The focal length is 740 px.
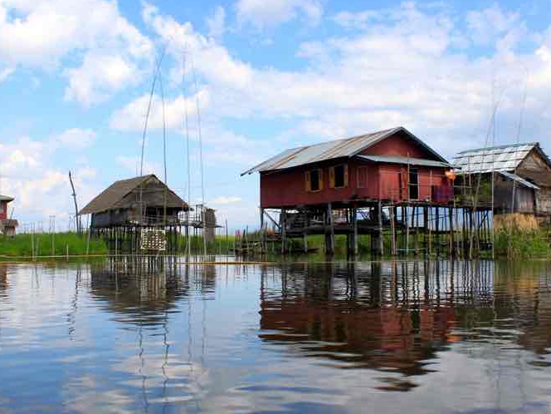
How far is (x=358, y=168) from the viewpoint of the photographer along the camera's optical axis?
35.9 meters

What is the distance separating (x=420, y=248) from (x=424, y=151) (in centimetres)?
770

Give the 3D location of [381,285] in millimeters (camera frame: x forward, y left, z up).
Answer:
(18038, -2577, -1912)

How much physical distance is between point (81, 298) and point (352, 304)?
5.60 metres

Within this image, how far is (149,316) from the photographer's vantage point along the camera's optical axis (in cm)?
1158

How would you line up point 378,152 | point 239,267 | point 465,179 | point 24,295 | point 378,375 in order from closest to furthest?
point 378,375, point 24,295, point 239,267, point 378,152, point 465,179

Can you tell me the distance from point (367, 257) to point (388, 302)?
2671 cm

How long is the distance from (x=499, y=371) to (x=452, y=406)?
153 centimetres

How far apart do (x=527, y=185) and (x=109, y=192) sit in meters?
30.5

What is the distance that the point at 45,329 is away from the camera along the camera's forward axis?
10.0 metres

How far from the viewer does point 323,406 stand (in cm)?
557

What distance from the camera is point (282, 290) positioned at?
16.7m

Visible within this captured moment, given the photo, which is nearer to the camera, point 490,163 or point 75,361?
point 75,361

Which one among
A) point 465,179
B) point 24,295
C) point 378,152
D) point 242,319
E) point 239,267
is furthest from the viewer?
point 465,179

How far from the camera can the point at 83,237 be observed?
153ft

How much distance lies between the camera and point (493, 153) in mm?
48029

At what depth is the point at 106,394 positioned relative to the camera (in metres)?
5.97

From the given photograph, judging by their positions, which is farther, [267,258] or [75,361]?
[267,258]

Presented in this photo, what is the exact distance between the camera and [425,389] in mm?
6123

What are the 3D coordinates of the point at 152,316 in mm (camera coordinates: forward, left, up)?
(11569, 1941, -1719)

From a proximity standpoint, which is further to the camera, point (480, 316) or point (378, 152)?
point (378, 152)

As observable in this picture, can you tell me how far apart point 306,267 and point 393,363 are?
2089 centimetres

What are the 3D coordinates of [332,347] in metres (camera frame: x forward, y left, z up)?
(8.41, -0.65, -1.59)
